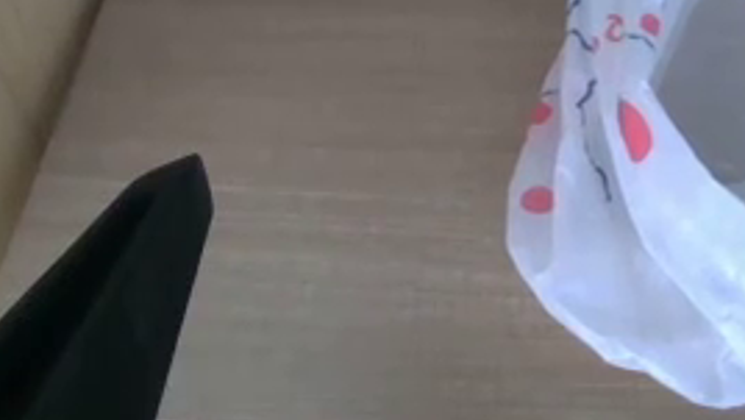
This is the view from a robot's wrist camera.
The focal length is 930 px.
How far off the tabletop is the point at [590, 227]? 5.0cm.
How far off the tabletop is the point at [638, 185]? 8.0cm.
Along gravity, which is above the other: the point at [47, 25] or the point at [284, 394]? The point at [47, 25].
